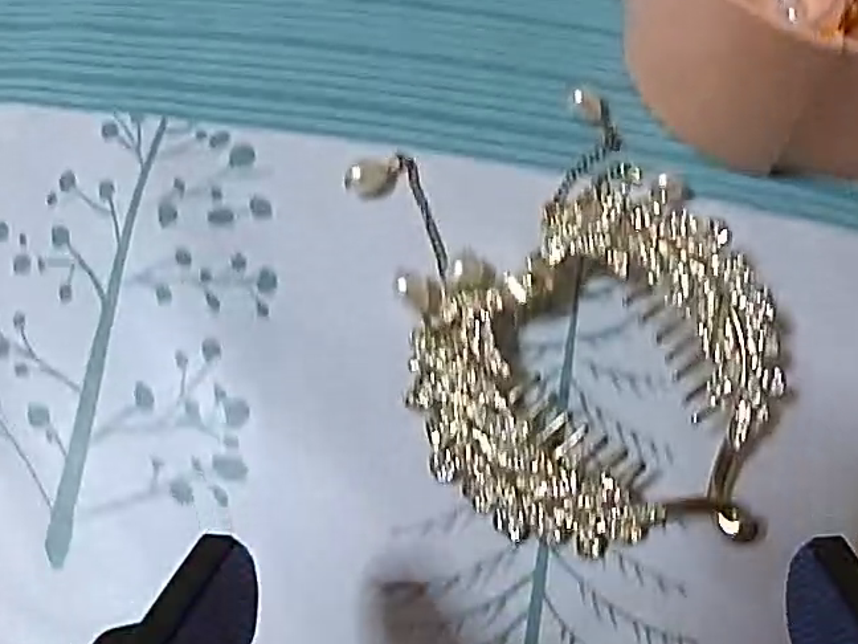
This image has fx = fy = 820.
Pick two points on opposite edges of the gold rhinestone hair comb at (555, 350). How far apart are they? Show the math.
True size ≈ 7.9 cm
Edge pixels: (407, 399), (762, 282)
Size in the image = √((762 − 407)² + (399 − 282)²) = 374 px
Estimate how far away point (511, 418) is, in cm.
15.8
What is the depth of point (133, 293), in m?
0.164
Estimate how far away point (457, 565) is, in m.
0.149
